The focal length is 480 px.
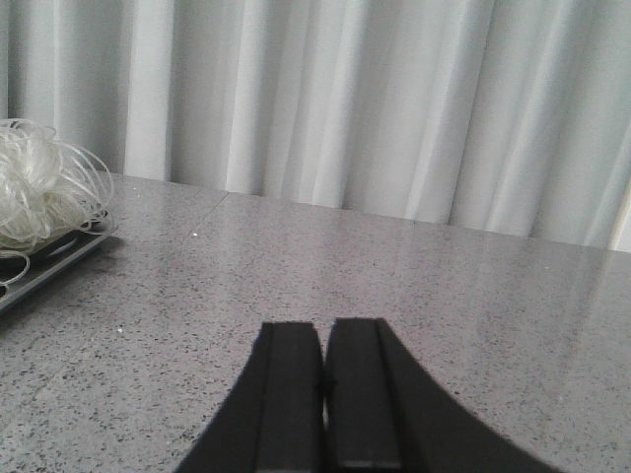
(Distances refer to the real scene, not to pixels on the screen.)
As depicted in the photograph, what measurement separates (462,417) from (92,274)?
0.381m

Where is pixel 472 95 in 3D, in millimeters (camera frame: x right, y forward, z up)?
(220, 671, 179)

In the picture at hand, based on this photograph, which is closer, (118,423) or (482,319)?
(118,423)

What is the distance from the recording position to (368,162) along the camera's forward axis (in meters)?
0.716

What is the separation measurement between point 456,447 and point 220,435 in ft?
0.107

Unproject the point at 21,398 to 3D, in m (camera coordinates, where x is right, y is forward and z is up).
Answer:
(-0.152, 0.256, -0.091)

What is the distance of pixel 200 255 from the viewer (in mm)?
468

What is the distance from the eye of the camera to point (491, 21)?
2.141 feet

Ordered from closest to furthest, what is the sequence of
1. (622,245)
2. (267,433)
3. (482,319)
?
(267,433) < (482,319) < (622,245)

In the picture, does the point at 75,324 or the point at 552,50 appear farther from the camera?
the point at 552,50

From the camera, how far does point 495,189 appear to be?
28.12 inches

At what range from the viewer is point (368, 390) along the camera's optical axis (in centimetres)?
8.4

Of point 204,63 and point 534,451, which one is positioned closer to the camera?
point 534,451

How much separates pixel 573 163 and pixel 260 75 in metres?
0.462

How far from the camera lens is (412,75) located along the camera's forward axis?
2.215 feet

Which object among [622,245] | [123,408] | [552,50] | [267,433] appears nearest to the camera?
[267,433]

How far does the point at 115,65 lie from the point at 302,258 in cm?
42.9

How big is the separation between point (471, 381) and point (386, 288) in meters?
0.142

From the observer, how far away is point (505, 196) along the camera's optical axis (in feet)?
2.332

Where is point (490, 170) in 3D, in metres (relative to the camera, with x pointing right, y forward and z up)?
(0.258, 0.708, 0.079)

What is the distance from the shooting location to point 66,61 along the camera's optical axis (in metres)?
0.669

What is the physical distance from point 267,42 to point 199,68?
4.20 inches

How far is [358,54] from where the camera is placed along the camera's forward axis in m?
0.654
